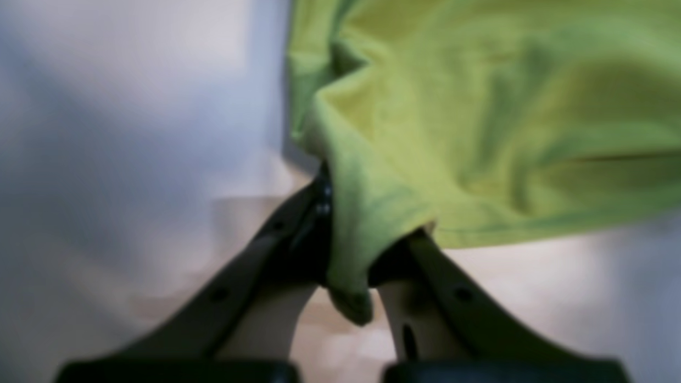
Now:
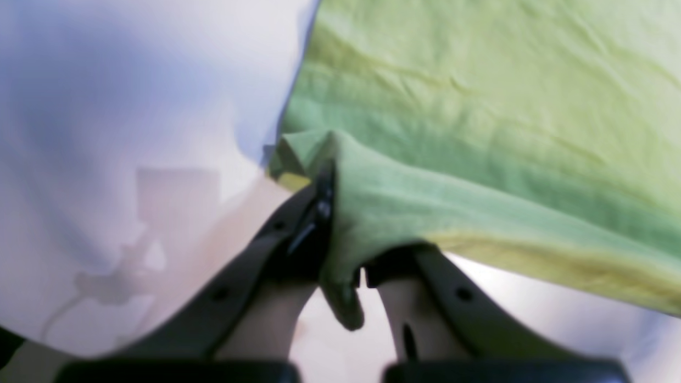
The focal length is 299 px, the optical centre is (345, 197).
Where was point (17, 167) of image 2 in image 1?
[90, 323]
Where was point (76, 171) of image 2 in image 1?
[134, 314]
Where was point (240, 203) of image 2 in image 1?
hidden
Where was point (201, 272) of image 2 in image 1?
hidden
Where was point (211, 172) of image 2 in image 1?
hidden
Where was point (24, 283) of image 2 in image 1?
out of view
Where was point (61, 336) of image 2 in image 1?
out of view
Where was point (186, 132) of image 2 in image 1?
[209, 253]
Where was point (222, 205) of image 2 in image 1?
hidden
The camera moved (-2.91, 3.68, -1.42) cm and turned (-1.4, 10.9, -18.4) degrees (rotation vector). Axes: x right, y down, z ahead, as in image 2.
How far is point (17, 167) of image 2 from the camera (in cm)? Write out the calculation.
In image 1: (90, 323)
Lens distortion: too large to triangulate
Depth by eye ≈ 18.9 cm
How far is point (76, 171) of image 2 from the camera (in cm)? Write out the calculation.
In image 1: (134, 314)
Lens distortion: small
Without the rotation = (134, 314) rotated by (1.4, -10.9, 18.4) degrees = (5, 231)
Shift in x = 5 - 76 = -71 px
Pixels from centre = 5 - 345 = -340 px
Depth = (focal length · move right - pixels from centre · move ahead) / shift = (299 · (-2.91) - (-340) · (-1.42)) / (-71) = (-870.09 - 482.8) / (-71) = -1352.89 / (-71) = 19.1 cm
